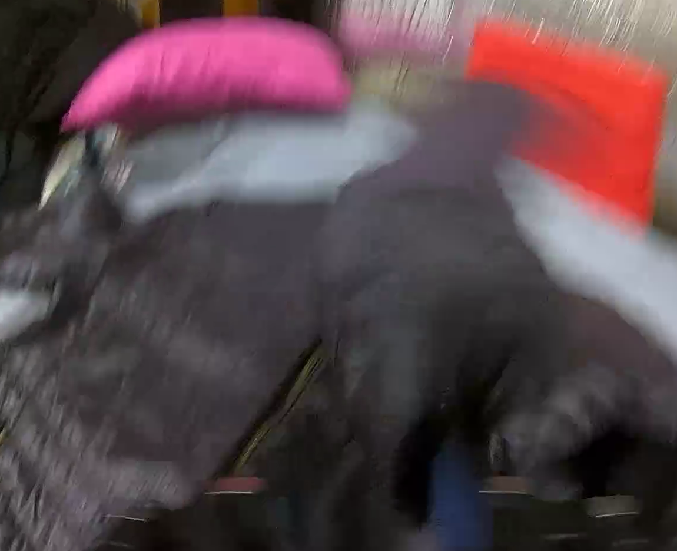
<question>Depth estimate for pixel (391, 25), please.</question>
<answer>66.1 cm</answer>
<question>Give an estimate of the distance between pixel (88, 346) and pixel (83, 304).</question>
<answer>5.0 cm</answer>
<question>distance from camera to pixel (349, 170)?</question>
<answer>40.6 cm</answer>
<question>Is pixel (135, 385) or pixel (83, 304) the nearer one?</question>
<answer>pixel (135, 385)</answer>
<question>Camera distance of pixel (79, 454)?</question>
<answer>14.3 cm</answer>
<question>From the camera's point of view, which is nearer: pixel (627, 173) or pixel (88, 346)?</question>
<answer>pixel (88, 346)</answer>
